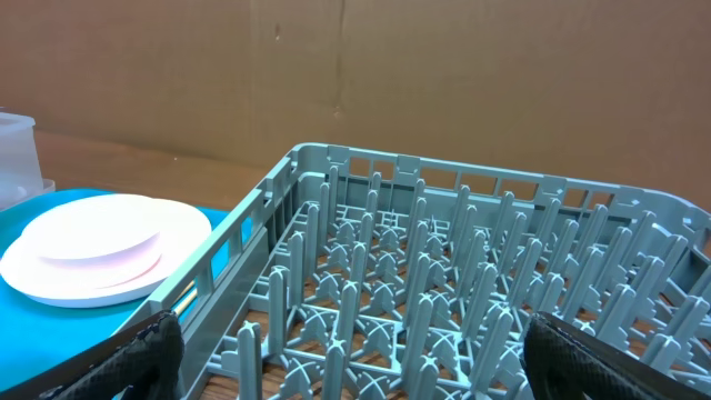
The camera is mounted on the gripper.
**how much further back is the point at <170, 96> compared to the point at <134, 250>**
312 mm

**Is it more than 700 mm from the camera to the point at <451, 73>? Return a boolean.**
false

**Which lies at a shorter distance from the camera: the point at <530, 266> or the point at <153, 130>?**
the point at <530, 266>

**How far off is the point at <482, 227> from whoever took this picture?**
481 mm

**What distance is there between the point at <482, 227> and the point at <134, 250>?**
402 mm

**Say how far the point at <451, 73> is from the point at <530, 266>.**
312 mm

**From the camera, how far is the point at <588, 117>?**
506 mm

